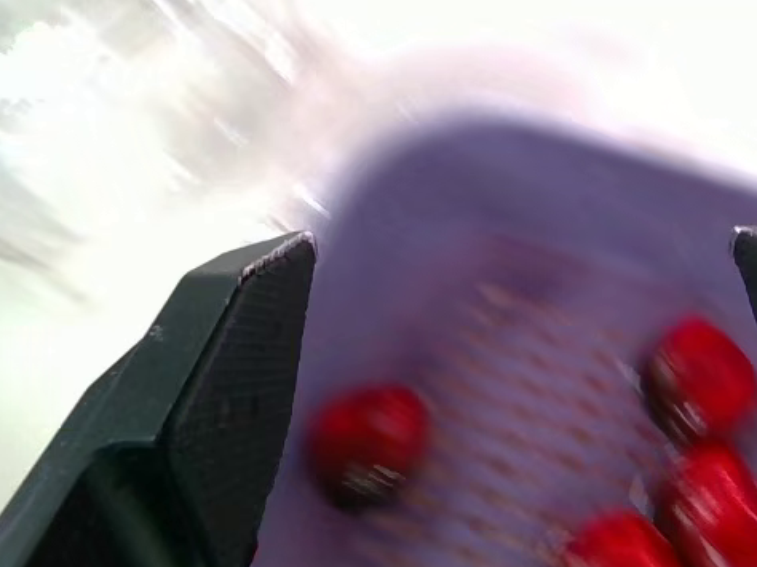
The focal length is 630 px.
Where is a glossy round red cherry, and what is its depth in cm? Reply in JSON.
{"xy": [620, 548], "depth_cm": 14.6}
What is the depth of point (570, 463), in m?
0.17
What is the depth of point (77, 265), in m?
0.23
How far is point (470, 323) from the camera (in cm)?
19.6
